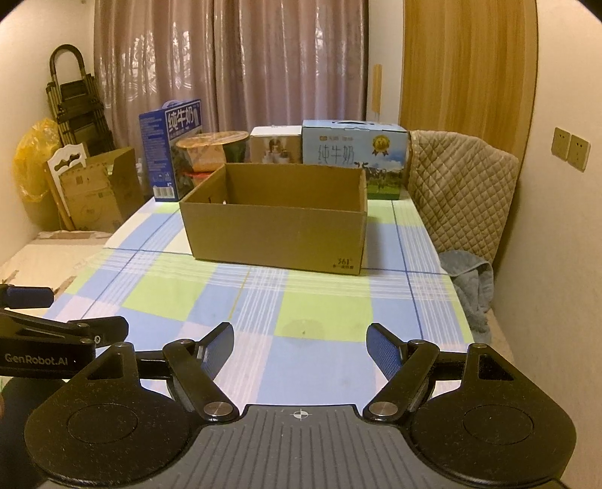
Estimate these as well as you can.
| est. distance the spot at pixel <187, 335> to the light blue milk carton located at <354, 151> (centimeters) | 56.5 |
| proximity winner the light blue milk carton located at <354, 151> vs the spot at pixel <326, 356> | spot at pixel <326, 356> |
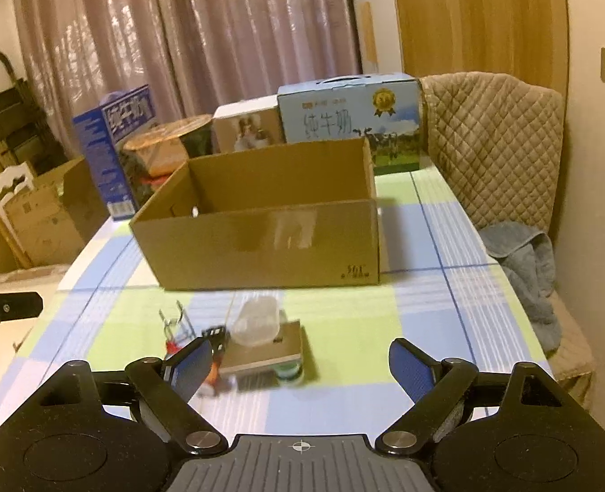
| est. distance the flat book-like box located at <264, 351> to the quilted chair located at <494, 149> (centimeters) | 71.8 |
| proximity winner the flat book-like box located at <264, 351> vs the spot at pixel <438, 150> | flat book-like box located at <264, 351> |
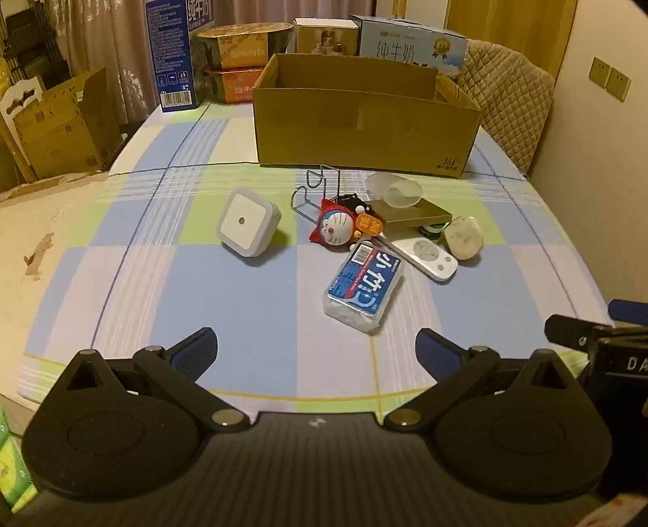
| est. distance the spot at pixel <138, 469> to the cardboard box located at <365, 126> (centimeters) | 42.7 |
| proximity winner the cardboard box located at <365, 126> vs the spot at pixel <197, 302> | spot at pixel <197, 302> |
